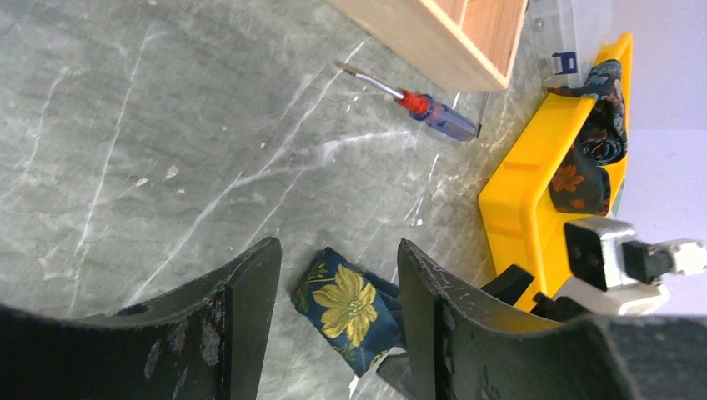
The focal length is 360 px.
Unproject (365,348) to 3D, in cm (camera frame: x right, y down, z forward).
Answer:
(0.8, 8.5, 20.9)

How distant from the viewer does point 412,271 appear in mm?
111

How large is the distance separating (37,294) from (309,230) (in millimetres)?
132

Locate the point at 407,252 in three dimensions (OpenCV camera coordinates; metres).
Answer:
(0.019, 0.017, 0.124)

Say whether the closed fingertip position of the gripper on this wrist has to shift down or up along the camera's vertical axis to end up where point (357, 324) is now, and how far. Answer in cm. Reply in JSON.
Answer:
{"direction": "down", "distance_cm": 5.2}

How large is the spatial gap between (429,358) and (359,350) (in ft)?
0.425

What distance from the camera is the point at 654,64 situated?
621mm

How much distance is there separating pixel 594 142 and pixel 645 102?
1.134 feet

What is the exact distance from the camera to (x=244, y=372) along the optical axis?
100 millimetres

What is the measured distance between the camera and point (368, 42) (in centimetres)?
23.7

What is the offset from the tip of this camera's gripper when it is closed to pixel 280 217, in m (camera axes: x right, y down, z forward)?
(-0.036, -0.009, 0.061)

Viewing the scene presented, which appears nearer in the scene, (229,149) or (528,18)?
(229,149)

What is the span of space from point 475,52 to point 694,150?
79.5 centimetres

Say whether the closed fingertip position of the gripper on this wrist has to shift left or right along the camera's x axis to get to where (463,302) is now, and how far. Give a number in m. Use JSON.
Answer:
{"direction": "right", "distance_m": 0.031}

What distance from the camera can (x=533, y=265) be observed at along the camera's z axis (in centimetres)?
36.2

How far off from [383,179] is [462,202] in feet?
0.405

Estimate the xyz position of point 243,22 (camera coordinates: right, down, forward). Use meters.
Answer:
(-0.054, -0.089, 0.178)

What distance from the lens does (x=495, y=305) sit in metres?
0.080

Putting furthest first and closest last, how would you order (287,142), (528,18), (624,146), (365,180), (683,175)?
(683,175) > (624,146) > (528,18) > (365,180) > (287,142)

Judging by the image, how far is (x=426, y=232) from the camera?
0.321 metres

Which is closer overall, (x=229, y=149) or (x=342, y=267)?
(x=229, y=149)

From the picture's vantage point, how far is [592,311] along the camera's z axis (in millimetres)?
216

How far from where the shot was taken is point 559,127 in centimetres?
39.2

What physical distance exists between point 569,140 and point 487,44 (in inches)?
6.21

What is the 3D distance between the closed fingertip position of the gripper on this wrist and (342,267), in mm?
67

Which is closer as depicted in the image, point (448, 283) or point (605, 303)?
point (448, 283)

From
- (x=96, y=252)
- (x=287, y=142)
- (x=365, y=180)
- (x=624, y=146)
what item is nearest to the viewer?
(x=96, y=252)
